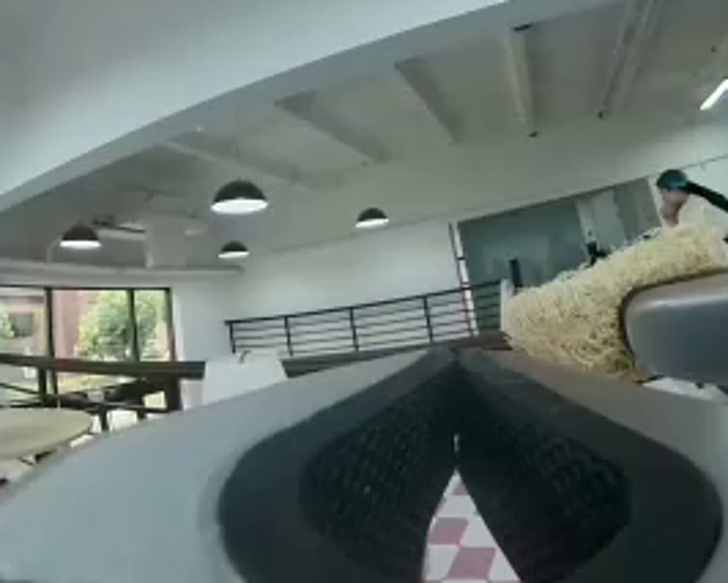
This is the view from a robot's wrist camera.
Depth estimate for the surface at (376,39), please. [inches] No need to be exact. 55
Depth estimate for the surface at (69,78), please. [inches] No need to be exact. 92
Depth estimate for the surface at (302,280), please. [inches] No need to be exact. 298
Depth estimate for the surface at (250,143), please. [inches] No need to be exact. 203
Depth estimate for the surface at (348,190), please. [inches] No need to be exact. 272
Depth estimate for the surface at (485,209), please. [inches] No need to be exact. 244
